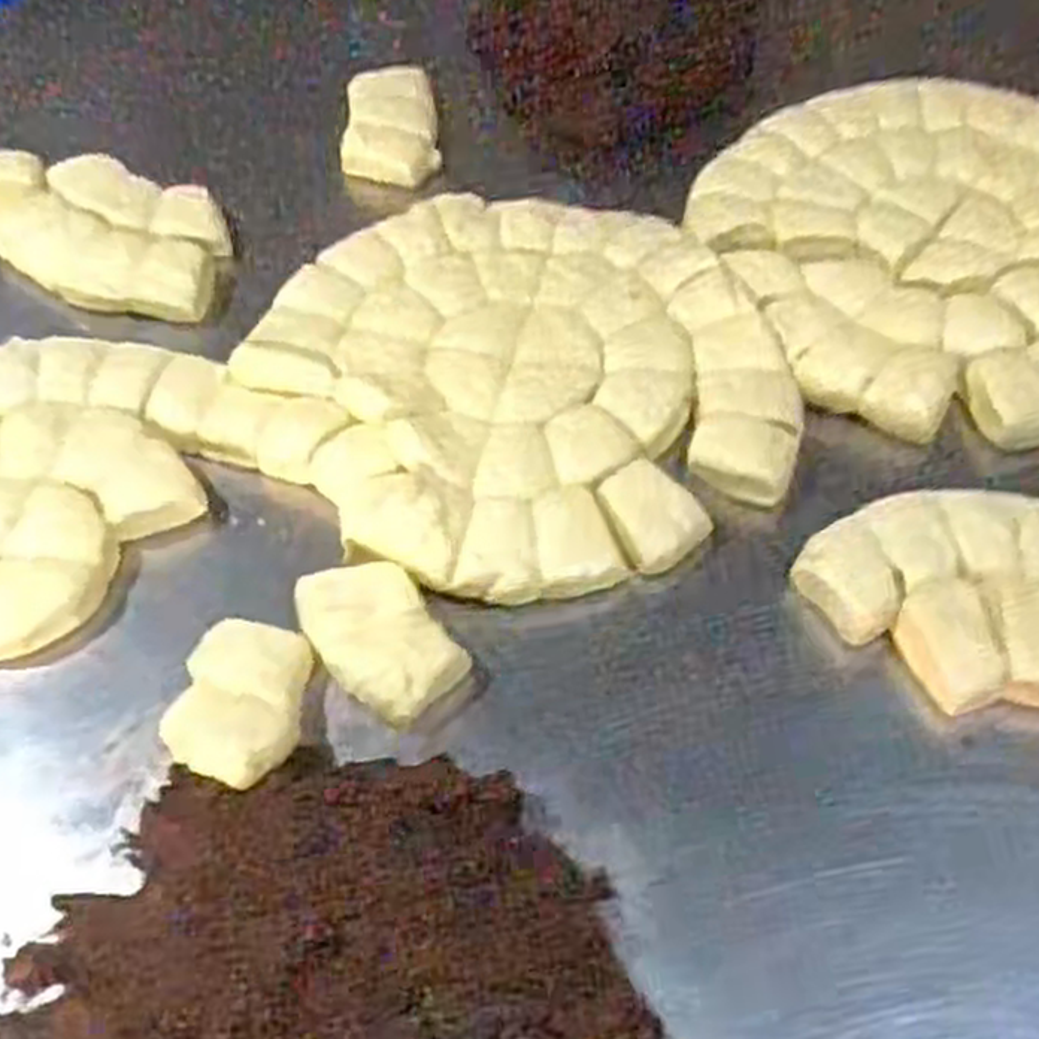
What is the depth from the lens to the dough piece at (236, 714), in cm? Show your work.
Opposite edges: (276, 626), (208, 778)
True size parallel to the image plane ≈ 8.4 cm
Size in pixels = √((276 - 208)² + (778 - 626)²) = 167 px
Focal length ≈ 1180 px
Distance = focal length × true size / size in pixels = 1180 × 8.4 / 167 = 59.4 cm
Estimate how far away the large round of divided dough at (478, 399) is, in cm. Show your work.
Opposite edges: (231, 379), (794, 379)
True size parallel to the image plane ≈ 34.9 cm
Size in pixels = 794 - 231 = 563 px
Distance = focal length × true size / size in pixels = 1180 × 34.9 / 563 = 73.1 cm
